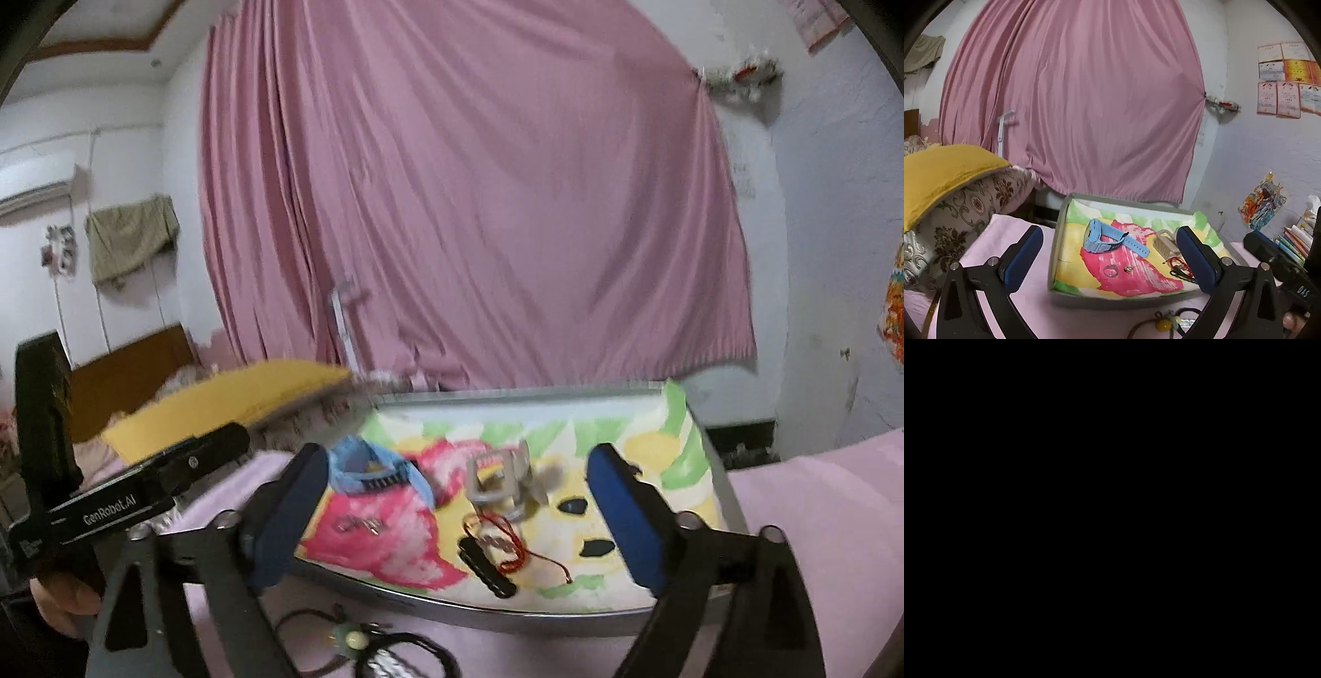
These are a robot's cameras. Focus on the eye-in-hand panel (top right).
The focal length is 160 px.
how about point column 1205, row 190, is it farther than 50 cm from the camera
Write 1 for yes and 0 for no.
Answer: 1
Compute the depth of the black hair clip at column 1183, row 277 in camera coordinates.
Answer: 19.9 cm
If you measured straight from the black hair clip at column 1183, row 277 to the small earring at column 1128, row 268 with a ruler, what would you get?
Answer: 9.0 cm
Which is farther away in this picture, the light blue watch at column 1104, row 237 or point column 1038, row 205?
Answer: point column 1038, row 205
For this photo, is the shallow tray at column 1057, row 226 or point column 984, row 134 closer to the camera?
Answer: the shallow tray at column 1057, row 226
